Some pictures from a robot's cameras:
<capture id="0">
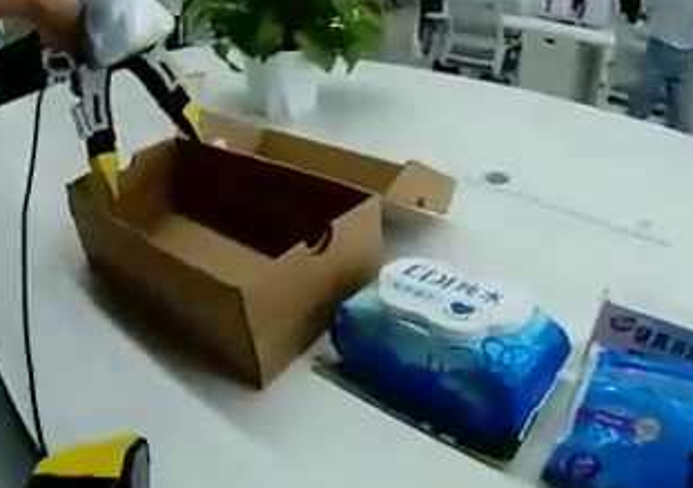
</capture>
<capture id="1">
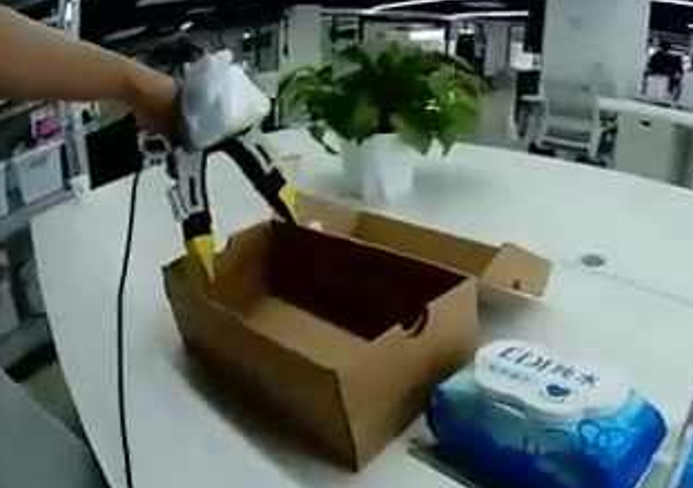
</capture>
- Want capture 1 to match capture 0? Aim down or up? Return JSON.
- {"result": "down"}
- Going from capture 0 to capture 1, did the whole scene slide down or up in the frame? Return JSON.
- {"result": "down"}
